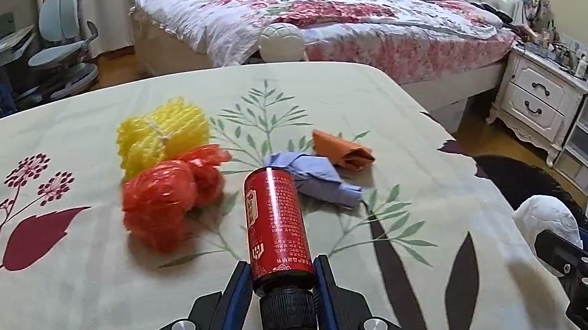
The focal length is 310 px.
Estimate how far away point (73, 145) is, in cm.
26.8
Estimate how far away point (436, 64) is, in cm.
96.7
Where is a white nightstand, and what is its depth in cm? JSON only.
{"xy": [531, 96], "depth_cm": 129.1}
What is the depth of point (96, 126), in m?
0.292
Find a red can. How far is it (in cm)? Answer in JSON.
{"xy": [283, 278], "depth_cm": 10.6}
